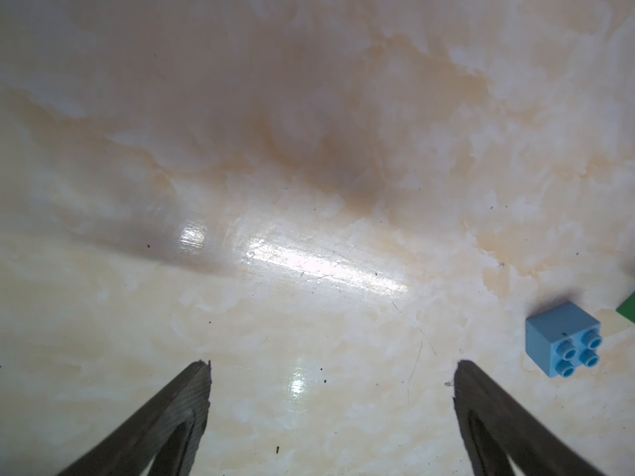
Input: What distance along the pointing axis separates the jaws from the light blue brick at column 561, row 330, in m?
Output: Approximately 0.054 meters.
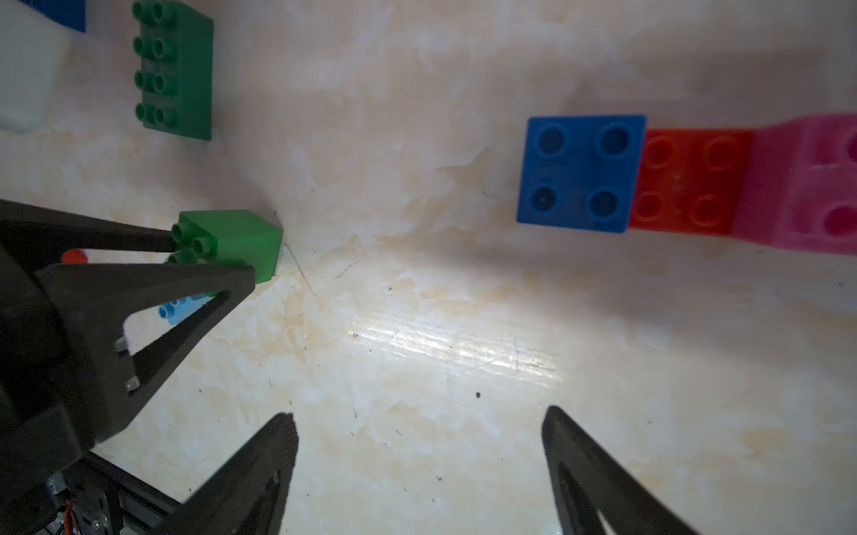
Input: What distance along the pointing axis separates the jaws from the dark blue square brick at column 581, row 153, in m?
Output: Approximately 0.032 meters.
